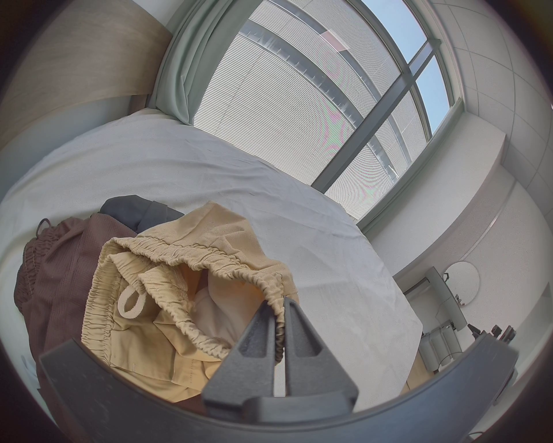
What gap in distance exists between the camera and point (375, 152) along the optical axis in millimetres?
1327

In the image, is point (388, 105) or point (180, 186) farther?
point (388, 105)

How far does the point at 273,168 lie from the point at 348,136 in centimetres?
86.2

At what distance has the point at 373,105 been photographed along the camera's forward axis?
1.070 m

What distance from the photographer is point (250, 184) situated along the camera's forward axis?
24.56 inches

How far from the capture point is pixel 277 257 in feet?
1.297

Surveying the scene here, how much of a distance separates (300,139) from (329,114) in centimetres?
33.8

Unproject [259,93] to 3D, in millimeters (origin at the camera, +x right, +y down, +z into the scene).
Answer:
(-115, -885, 827)

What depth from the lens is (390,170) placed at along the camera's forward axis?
1533 millimetres

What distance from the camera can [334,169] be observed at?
1.393 metres

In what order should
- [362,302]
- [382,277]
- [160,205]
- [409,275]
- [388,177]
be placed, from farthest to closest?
[409,275], [388,177], [382,277], [362,302], [160,205]

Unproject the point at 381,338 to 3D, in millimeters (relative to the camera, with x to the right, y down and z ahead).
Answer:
(371, 411, 371)

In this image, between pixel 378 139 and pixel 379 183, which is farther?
pixel 379 183

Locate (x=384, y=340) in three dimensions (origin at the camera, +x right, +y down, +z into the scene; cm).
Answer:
(39.1, 42.7, 37.2)

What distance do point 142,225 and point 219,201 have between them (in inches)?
9.69

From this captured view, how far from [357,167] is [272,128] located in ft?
3.195

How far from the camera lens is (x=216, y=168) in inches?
21.34

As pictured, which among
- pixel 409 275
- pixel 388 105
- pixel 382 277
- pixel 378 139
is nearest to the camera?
pixel 382 277

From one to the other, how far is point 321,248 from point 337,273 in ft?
0.398

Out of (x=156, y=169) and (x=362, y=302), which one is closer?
(x=156, y=169)

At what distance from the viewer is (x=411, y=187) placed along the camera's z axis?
62.01 inches

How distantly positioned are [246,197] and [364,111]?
1.473 meters

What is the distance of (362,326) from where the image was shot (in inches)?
14.81
